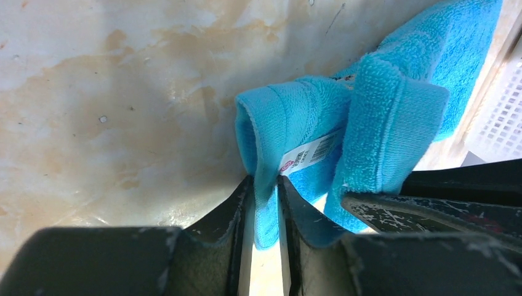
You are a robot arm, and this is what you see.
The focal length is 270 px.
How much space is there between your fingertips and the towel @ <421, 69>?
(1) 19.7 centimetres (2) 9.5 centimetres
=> 2
